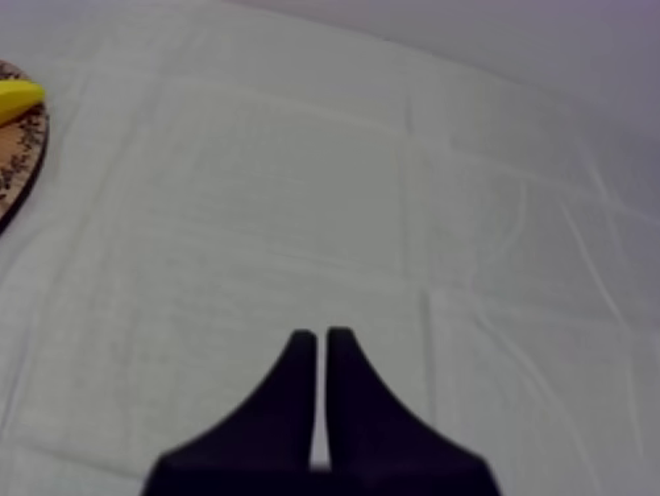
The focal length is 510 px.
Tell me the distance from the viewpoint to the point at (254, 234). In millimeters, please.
349 mm
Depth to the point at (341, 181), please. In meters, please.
0.407 m
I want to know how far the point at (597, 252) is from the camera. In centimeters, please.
43.0 cm
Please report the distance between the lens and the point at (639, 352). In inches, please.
14.2 in
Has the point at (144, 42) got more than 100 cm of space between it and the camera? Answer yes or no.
no
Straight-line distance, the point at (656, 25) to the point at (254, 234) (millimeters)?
605 mm
